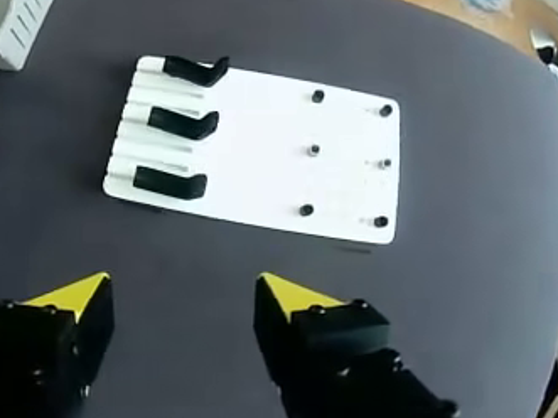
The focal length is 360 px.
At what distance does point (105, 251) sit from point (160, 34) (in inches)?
9.88

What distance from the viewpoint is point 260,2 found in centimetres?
38.4

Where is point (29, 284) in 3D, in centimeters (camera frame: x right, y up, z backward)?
(-24.5, -8.8, -29.4)

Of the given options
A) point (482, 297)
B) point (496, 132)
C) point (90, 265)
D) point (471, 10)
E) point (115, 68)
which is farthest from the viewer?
point (471, 10)

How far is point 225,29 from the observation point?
370 millimetres

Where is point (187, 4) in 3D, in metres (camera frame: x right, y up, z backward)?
(-0.101, 0.246, -0.368)

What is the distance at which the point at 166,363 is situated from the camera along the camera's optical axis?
0.310m

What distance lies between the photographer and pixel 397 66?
15.73 inches

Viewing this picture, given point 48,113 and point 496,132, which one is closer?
point 48,113

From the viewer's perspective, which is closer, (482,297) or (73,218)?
(73,218)

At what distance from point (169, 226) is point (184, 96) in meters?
0.134

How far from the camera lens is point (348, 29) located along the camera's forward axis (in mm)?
397

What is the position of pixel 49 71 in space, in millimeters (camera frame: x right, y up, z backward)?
(-261, 156, -327)

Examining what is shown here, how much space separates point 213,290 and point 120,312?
3.63 inches

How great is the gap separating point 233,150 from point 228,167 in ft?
0.058

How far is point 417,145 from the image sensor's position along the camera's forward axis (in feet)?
1.266

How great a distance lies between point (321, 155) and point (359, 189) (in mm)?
53

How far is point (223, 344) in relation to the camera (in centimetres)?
32.3

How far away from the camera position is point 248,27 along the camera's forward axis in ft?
1.230

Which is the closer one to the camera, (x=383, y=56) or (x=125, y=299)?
(x=125, y=299)

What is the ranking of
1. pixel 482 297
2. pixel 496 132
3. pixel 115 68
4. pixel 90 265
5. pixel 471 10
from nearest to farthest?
pixel 90 265, pixel 115 68, pixel 482 297, pixel 496 132, pixel 471 10

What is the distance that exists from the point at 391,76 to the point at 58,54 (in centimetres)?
40.4

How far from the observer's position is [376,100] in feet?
1.243
